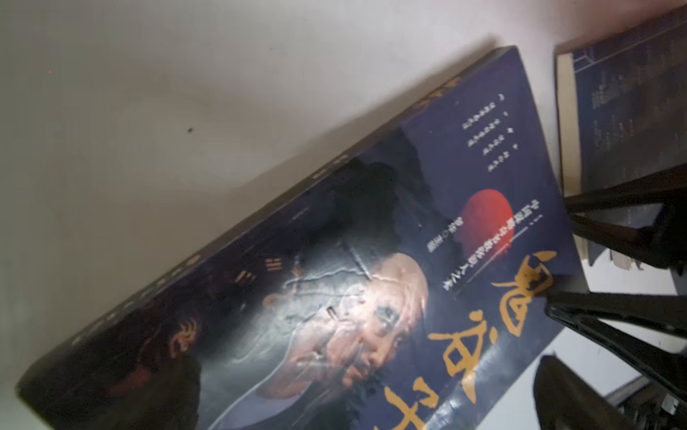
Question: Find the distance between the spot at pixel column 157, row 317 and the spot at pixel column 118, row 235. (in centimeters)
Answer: 2.6 cm

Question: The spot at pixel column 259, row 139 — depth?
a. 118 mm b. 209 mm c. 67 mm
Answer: a.

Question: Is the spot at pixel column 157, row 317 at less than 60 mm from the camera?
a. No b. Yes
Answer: a.

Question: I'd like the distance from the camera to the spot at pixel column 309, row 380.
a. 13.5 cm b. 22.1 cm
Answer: a.

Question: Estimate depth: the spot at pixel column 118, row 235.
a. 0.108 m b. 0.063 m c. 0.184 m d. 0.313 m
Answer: a.

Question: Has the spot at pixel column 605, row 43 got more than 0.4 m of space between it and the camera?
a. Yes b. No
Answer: b.

